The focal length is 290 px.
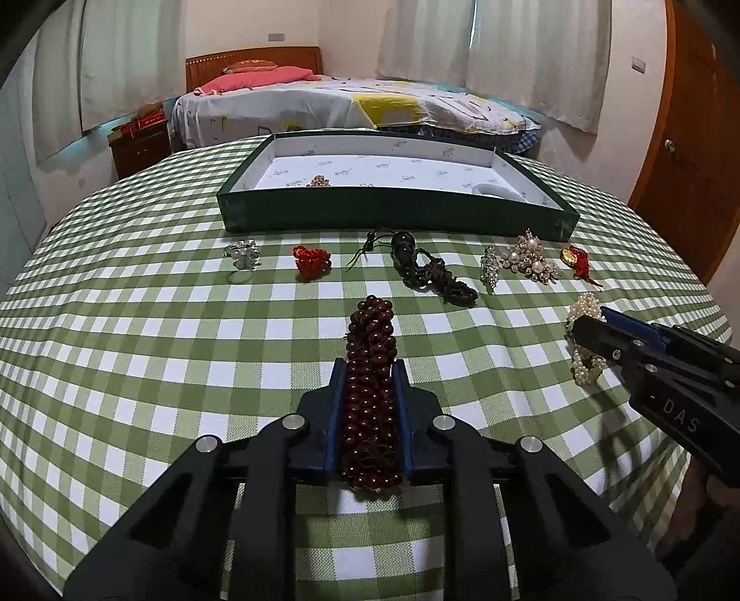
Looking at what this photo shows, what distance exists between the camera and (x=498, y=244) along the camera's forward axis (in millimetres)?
220

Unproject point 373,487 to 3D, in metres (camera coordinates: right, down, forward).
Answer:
(0.001, 0.067, 0.085)

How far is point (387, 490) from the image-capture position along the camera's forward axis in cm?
9.1

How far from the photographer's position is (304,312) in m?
0.154

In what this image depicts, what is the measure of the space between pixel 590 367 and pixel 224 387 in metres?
0.200

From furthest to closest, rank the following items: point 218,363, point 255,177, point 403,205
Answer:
point 255,177 > point 403,205 > point 218,363

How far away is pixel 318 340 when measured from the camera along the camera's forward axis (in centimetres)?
14.2

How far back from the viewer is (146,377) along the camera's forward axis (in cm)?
11.2

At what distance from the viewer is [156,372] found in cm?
11.6

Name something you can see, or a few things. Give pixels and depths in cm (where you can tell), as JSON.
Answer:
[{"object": "bed", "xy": [347, 106], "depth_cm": 52.1}, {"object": "pearl-and-gold brooch", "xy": [530, 261], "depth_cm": 19.2}, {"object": "dark red bead bracelet", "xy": [370, 333]}, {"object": "crystal brooch", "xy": [489, 268], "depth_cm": 18.8}, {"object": "green tray", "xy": [324, 217], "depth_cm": 20.7}, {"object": "small gold brooch", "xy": [319, 181]}]

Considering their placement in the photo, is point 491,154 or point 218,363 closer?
point 218,363

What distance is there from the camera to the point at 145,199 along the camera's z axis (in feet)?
0.875

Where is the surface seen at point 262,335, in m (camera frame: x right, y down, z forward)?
(-0.057, 0.020, 0.141)

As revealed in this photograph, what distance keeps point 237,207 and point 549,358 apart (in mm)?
234

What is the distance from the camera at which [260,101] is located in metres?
0.717

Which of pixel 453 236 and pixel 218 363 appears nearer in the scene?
pixel 218 363

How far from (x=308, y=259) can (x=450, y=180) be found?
231 millimetres

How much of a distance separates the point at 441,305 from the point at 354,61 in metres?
2.729
